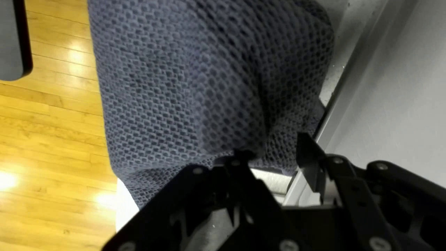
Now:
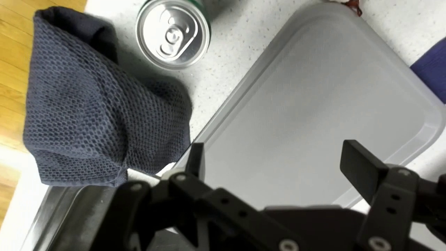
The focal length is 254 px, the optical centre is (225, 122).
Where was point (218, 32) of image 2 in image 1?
out of view
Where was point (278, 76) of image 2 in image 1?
out of view
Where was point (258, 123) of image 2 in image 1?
out of view
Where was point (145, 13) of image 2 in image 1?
out of view
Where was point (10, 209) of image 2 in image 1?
out of view
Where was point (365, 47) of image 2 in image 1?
out of view
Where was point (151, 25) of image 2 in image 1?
out of view
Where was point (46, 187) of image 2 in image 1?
hidden
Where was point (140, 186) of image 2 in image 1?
on the gripper
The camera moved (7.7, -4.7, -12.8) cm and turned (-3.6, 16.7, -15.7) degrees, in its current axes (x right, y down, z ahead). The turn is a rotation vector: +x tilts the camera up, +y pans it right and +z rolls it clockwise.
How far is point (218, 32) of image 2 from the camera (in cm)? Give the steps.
In image 1: out of view, so can't triangulate
Depth ≈ 29.2 cm
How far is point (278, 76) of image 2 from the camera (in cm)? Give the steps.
In image 1: out of view, so can't triangulate
Depth ≈ 32.0 cm
